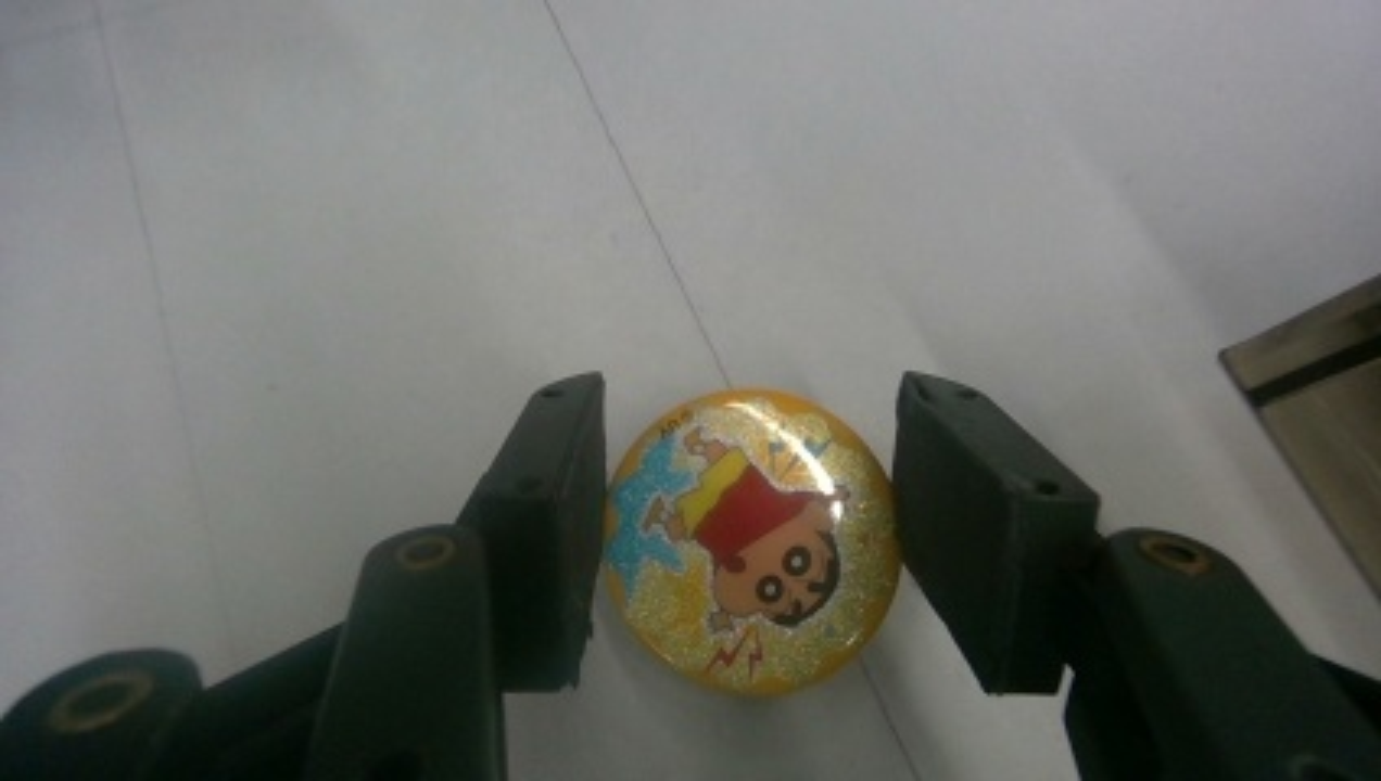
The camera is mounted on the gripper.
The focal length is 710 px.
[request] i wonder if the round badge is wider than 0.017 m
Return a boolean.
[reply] true
